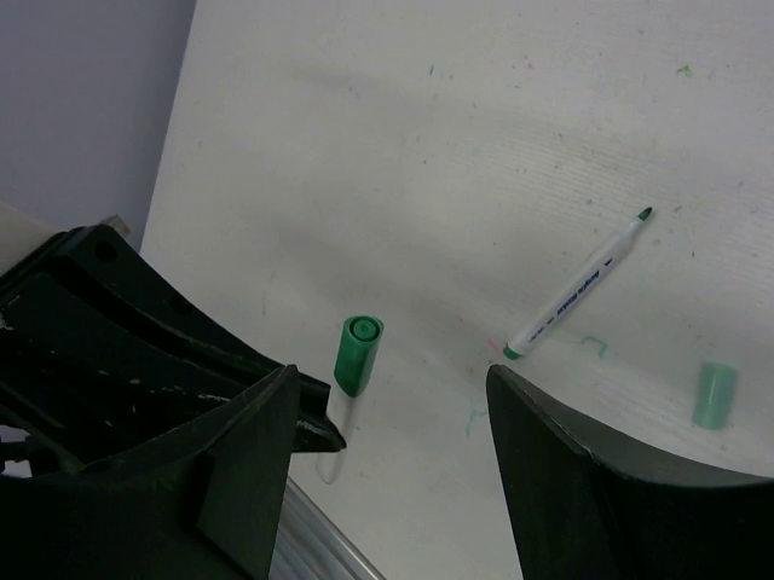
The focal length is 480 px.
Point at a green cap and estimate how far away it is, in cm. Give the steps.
Position in the image: (360, 332)
Edge pixels: (339, 350), (373, 360)
Size in pixels = sqrt((373 - 339)**2 + (360 - 350)**2) = 35 px
True size ~ 1.1 cm
Depth = focal length * true size / size in pixels = 480 * 1.1 / 35 = 15.1 cm
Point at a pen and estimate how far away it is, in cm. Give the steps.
Position in the image: (617, 247)
Edge pixels: (507, 356), (651, 212)
Size in pixels = sqrt((651 - 507)**2 + (356 - 212)**2) = 204 px
True size ~ 10.9 cm
Depth = focal length * true size / size in pixels = 480 * 10.9 / 204 = 25.6 cm
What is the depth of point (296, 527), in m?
0.404
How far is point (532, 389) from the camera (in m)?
0.120
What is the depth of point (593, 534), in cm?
7.1
